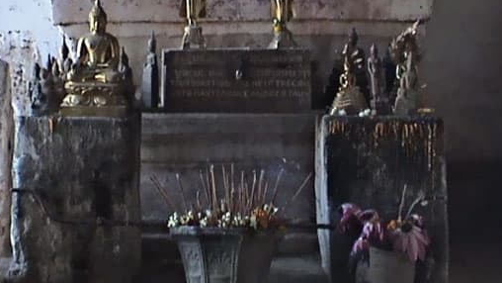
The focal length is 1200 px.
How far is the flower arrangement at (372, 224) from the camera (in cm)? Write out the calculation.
Edge pixels: (338, 226), (425, 226)
Real span ≈ 29.9 cm
Span in the image = 425 - 338 = 87 px
Distance from the camera = focal length × real span / span in the image = 1200 × 29.9 / 87 = 412.4 cm
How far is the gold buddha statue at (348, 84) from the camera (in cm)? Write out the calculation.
Edge pixels: (359, 49), (343, 114)
Real span ≈ 25.7 cm
Span in the image = √((359 - 343)² + (114 - 49)²) = 67 px
Distance from the camera = focal length × real span / span in the image = 1200 × 25.7 / 67 = 460.3 cm
